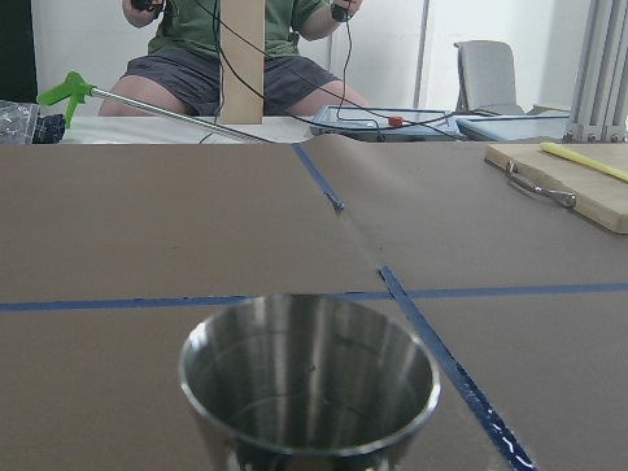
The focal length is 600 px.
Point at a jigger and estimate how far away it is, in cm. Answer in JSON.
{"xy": [310, 391], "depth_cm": 16.3}
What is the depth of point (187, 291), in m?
0.387
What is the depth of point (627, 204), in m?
0.509
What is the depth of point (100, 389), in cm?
29.0
